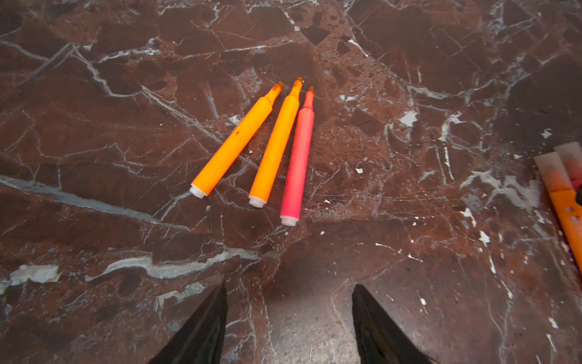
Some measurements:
Which direction would be a mistaken instruction for sliding from the orange pen @ (205, 182) over to the red-pink marker pen @ (302, 142) in this image, right or left? Return JSON.
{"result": "left"}
If the arm must stay on the far side of the orange pen @ (205, 182) from the red-pink marker pen @ (302, 142), which side of the orange pen @ (205, 182) should it be on, left or right? Return JSON.
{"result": "left"}
